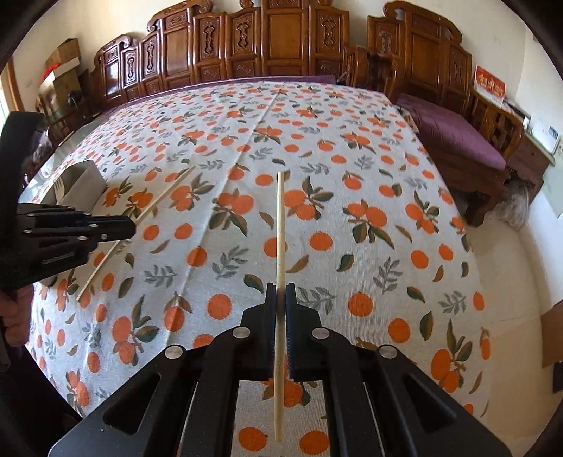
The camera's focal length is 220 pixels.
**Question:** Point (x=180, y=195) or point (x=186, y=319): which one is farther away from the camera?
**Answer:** Point (x=180, y=195).

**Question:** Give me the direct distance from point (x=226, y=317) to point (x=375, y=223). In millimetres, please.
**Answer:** 165 millimeters.

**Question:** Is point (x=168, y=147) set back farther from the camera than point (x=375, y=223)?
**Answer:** Yes.

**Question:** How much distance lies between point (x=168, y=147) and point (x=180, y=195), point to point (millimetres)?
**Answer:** 149 millimeters.

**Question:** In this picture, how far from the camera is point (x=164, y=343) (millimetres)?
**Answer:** 141 millimeters.

